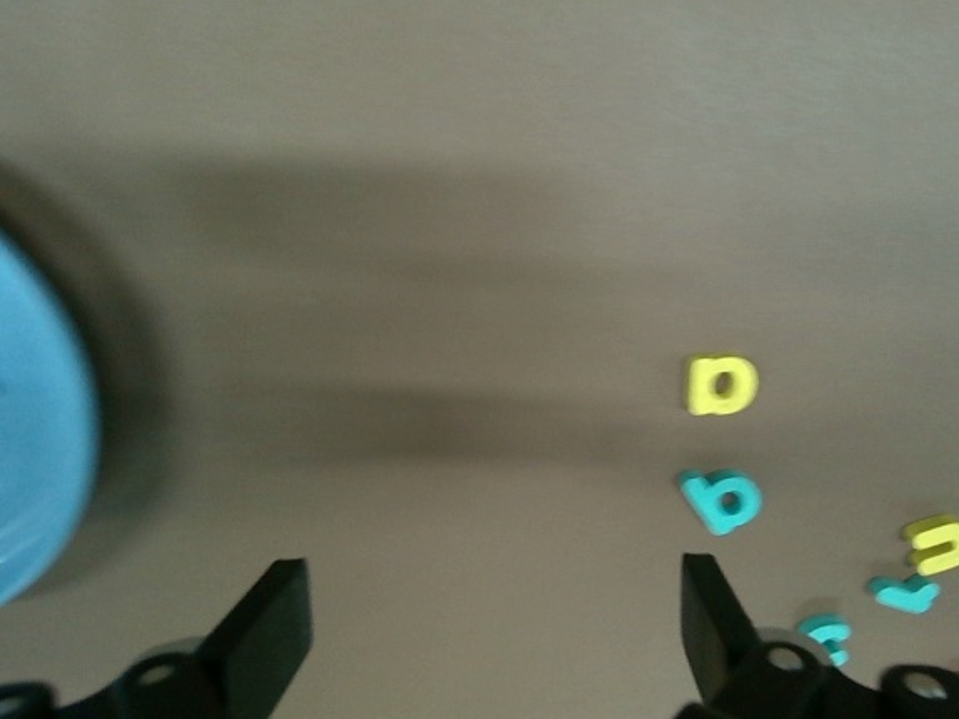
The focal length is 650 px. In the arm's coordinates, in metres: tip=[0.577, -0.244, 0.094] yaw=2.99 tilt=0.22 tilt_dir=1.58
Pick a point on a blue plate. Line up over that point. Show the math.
Blue plate: at (50, 401)
Spot straight below the gripper: (504, 406)
Offset right in the picture: about -0.172 m
Offset up in the picture: about 0.011 m
Picture right, in the arm's axes = (cos(yaw), sin(yaw)) = (cos(2.99), sin(2.99)) = (-0.989, 0.151)
Picture up, in the arm's axes = (-sin(yaw), cos(yaw)) = (-0.151, -0.989)
Move = offset right * picture right + offset up * picture up = -0.172 * (-0.989, 0.151) + 0.011 * (-0.151, -0.989) = (0.168, -0.037) m
New position = tip + move = (0.577, -0.244) + (0.168, -0.037) = (0.745, -0.281) m
Distance to move = sqrt(0.168^2 + (-0.037)^2) = 0.172 m
Already lined up (within 0.02 m)? 0.172 >= 0.02, so no
